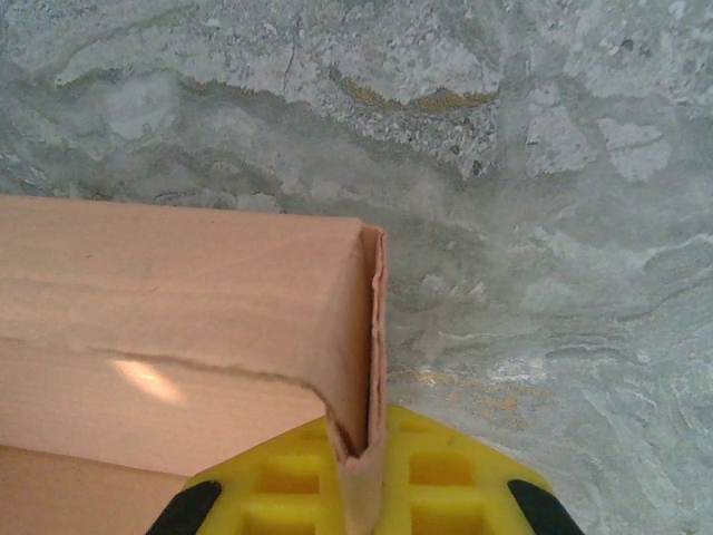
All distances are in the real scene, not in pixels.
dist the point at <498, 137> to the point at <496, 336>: 2.0 in
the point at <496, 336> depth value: 4.5 in
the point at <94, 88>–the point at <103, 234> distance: 2.4 in
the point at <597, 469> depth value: 4.6 in
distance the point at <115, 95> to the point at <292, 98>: 2.0 in
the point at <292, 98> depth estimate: 4.3 in
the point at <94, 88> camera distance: 4.7 in
